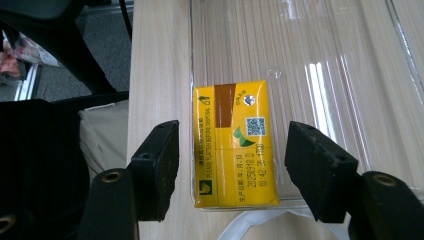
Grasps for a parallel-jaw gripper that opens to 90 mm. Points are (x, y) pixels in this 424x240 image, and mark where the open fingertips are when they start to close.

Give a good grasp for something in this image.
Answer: [[184, 153], [283, 147]]

